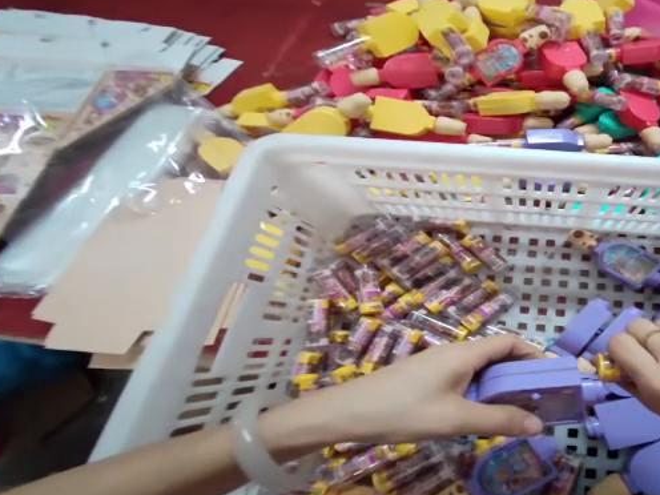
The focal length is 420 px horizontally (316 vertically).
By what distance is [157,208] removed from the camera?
0.652m

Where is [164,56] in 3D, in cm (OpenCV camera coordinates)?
(-21.4, -36.7, 76.7)

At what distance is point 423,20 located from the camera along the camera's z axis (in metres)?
0.485

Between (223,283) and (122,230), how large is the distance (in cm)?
30.3

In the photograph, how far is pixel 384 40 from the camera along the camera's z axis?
0.538m

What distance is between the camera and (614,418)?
33.1 centimetres

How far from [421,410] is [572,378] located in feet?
0.295

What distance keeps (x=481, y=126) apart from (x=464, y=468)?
0.496 metres

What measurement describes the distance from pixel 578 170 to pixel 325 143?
0.217 m

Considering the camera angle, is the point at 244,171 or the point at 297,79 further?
the point at 297,79

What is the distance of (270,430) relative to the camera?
249mm

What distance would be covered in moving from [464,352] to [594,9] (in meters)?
0.597

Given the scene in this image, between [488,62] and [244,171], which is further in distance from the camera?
[488,62]

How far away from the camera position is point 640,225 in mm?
374

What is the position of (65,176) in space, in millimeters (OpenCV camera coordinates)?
(-301, -121, 729)

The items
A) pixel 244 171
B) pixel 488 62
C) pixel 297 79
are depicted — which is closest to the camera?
pixel 244 171

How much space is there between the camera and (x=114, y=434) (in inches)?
13.88

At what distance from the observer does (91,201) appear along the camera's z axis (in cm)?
69.2

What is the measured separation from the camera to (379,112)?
1.717 feet

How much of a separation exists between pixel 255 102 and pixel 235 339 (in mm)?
434

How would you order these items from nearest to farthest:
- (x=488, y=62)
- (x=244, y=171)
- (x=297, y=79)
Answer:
(x=244, y=171), (x=488, y=62), (x=297, y=79)

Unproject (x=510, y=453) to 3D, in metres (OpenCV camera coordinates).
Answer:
(0.150, 0.244, 0.347)
